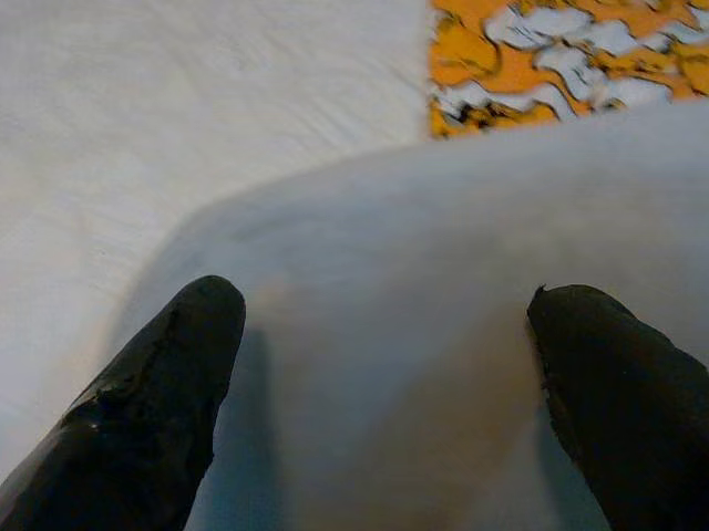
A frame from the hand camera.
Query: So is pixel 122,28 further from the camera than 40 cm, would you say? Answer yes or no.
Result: Yes
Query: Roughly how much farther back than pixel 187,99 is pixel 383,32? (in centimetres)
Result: How much farther pixel 383,32 is than pixel 187,99 from the camera: 12 cm.
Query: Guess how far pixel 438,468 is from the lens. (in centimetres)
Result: From the viewpoint of this photo, pixel 438,468 is 8 cm away.
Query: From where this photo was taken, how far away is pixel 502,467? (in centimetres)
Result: The distance between the camera and pixel 502,467 comes out to 8 cm.
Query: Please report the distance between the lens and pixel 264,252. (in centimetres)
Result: In this image, the depth of pixel 264,252 is roughly 14 cm.
